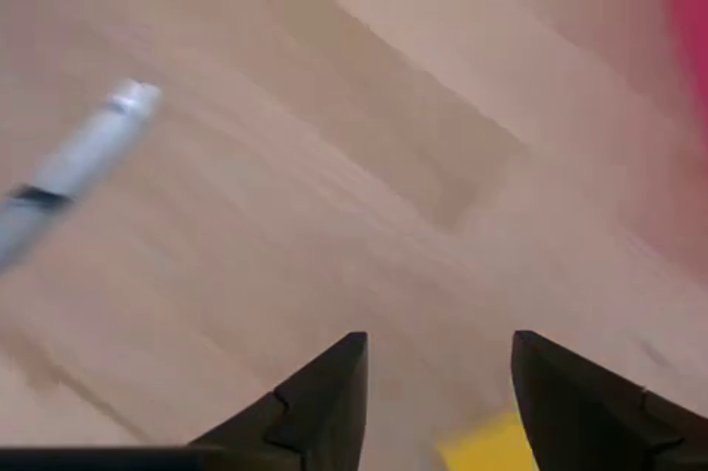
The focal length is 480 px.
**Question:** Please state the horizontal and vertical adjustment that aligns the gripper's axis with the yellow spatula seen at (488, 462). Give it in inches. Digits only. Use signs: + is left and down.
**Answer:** [-1.1, 3.4]

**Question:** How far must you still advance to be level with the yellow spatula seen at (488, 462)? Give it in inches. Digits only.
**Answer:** 2.2

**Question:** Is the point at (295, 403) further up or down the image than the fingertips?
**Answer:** down

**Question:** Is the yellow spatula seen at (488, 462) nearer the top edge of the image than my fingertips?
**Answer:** no

